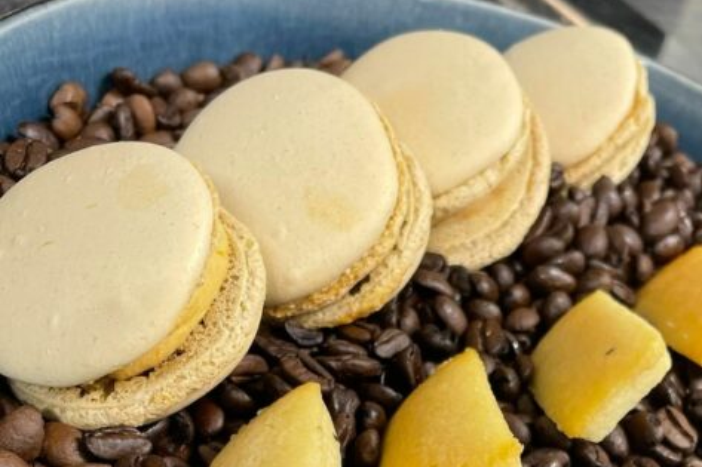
Q1. Need depth of the macaron at pixel (316,190) from the camera. (Unit: cm) Answer in JSON.
A1. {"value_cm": 26.7}

Q2. how big is the macaron at pixel (316,190) lengthwise
(Unit: cm) Answer in JSON.
A2. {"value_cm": 4.4}

Q3. In this picture, how far from the camera is the macaron bottom shell at pixel (183,363)? (Unit: cm) Answer in JSON.
A3. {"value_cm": 25.0}

